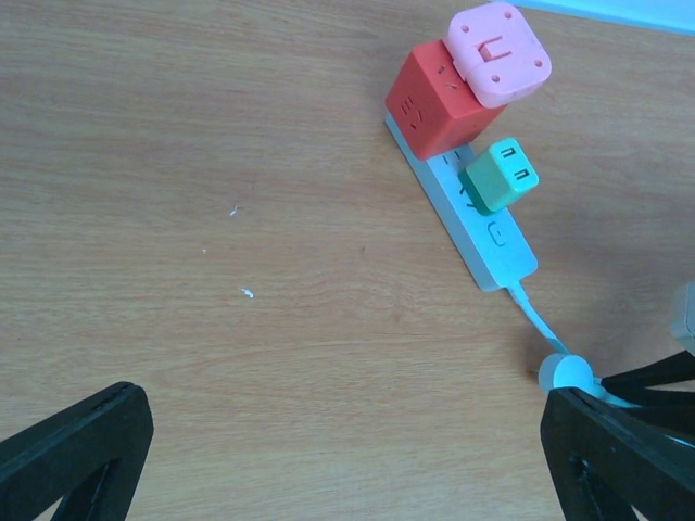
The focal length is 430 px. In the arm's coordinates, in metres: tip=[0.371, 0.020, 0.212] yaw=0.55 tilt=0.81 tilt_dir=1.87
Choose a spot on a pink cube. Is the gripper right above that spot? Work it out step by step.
Pink cube: pixel (500, 52)
Where the gripper would land: (271, 401)
Gap right in the image ≈ 0.121 m
Gap up in the image ≈ 0.215 m
Image right, in the arm's axes = (cos(yaw), sin(yaw)) = (cos(0.55), sin(0.55)) = (0.853, 0.523)
Image up, in the arm's axes = (-sin(yaw), cos(yaw)) = (-0.523, 0.853)
Move = gap right * image right + gap up * image up = 0.121 * (0.853, 0.523) + 0.215 * (-0.523, 0.853) = (-0.009, 0.247) m
New position = tip + move = (0.371, 0.020) + (-0.009, 0.247) = (0.362, 0.267) m
Distance to move = sqrt((-0.009)^2 + 0.247^2) = 0.247 m
Lined up (within 0.02 m)? 0.247 >= 0.02, so no
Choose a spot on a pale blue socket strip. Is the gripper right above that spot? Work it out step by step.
Pale blue socket strip: pixel (491, 237)
Where the gripper would land: (271, 401)
Gap right in the image ≈ 0.156 m
Gap up in the image ≈ 0.122 m
Image right, in the arm's axes = (cos(yaw), sin(yaw)) = (cos(0.55), sin(0.55)) = (0.853, 0.523)
Image up, in the arm's axes = (-sin(yaw), cos(yaw)) = (-0.523, 0.853)
Move = gap right * image right + gap up * image up = 0.156 * (0.853, 0.523) + 0.122 * (-0.523, 0.853) = (0.069, 0.186) m
New position = tip + move = (0.371, 0.020) + (0.069, 0.186) = (0.440, 0.206) m
Distance to move = sqrt(0.069^2 + 0.186^2) = 0.198 m
Lined up (within 0.02 m)? 0.198 >= 0.02, so no
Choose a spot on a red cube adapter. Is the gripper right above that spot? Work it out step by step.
Red cube adapter: pixel (434, 100)
Where the gripper would land: (271, 401)
Gap right in the image ≈ 0.087 m
Gap up in the image ≈ 0.192 m
Image right, in the arm's axes = (cos(yaw), sin(yaw)) = (cos(0.55), sin(0.55)) = (0.853, 0.523)
Image up, in the arm's axes = (-sin(yaw), cos(yaw)) = (-0.523, 0.853)
Move = gap right * image right + gap up * image up = 0.087 * (0.853, 0.523) + 0.192 * (-0.523, 0.853) = (-0.026, 0.209) m
New position = tip + move = (0.371, 0.020) + (-0.026, 0.209) = (0.345, 0.229) m
Distance to move = sqrt((-0.026)^2 + 0.209^2) = 0.211 m
Lined up (within 0.02 m)? 0.211 >= 0.02, so no
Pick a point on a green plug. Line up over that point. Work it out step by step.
Green plug: pixel (500, 174)
Where the gripper would land: (271, 401)
Gap right in the image ≈ 0.139 m
Gap up in the image ≈ 0.150 m
Image right, in the arm's axes = (cos(yaw), sin(yaw)) = (cos(0.55), sin(0.55)) = (0.853, 0.523)
Image up, in the arm's axes = (-sin(yaw), cos(yaw)) = (-0.523, 0.853)
Move = gap right * image right + gap up * image up = 0.139 * (0.853, 0.523) + 0.150 * (-0.523, 0.853) = (0.040, 0.201) m
New position = tip + move = (0.371, 0.020) + (0.040, 0.201) = (0.411, 0.221) m
Distance to move = sqrt(0.040^2 + 0.201^2) = 0.205 m
Lined up to begin with (within 0.02 m)? 0.205 >= 0.02, so no
